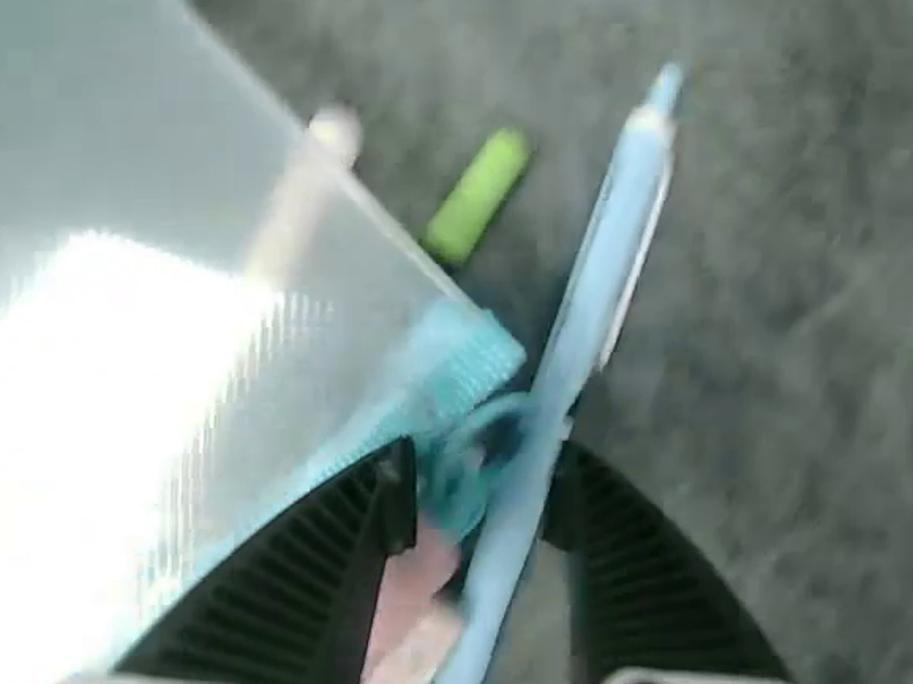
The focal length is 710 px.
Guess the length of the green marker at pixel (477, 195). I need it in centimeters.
Looks like 3.2 cm.
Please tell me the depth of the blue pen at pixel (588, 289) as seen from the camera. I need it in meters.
Roughly 0.147 m.
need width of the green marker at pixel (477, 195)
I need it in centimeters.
Best guess: 1.0 cm.
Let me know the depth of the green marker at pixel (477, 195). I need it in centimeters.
It's roughly 14.3 cm from the lens.
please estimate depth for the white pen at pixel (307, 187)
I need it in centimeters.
The depth is 14.4 cm.
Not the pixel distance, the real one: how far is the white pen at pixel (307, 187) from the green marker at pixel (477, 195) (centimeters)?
Somewhere around 3.4 cm.
